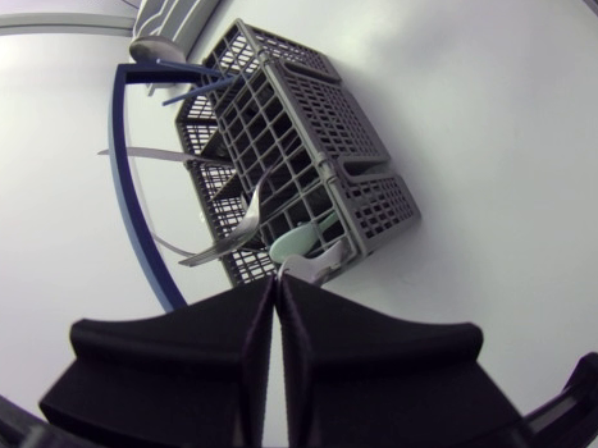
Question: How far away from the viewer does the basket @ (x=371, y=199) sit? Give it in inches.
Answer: 7.2 in.

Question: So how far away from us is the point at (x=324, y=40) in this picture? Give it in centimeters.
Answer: 27.9 cm.

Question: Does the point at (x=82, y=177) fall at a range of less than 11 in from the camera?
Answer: No.

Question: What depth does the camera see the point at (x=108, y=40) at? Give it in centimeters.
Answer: 90.9 cm.

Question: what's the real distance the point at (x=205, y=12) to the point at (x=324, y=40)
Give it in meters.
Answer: 0.267 m.

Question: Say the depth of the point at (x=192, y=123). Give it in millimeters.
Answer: 298 mm.

